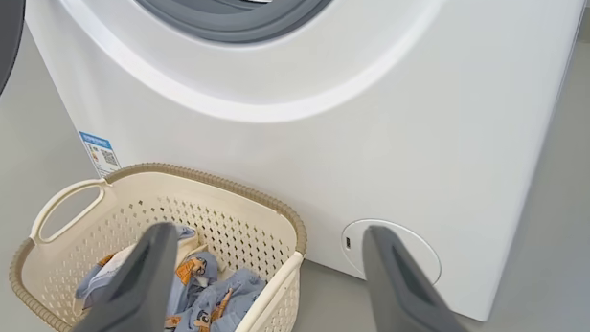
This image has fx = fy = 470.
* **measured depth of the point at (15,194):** 76.3cm.
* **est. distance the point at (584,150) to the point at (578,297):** 27.2cm.
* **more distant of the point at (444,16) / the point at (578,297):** The point at (578,297).
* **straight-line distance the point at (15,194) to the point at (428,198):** 67.7cm.
